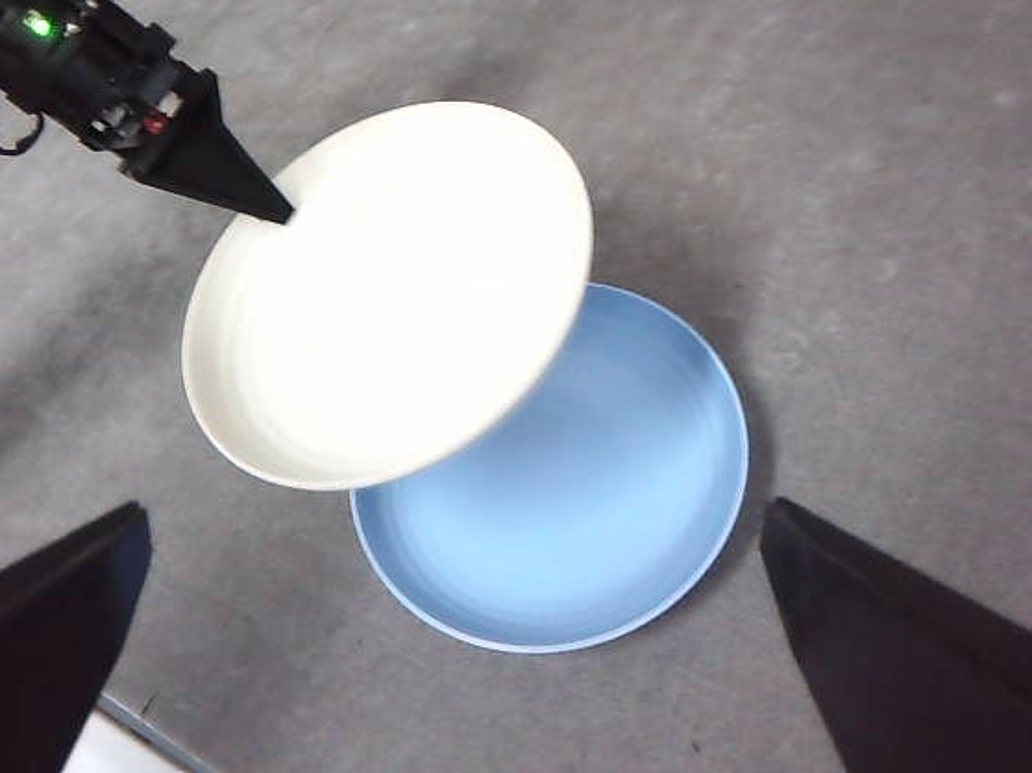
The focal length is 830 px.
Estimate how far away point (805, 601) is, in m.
0.108
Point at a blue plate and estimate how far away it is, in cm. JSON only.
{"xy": [565, 527], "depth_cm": 41.0}
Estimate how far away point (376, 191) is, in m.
0.408
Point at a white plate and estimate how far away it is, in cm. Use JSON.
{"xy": [363, 333], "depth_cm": 38.5}
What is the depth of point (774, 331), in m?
0.442
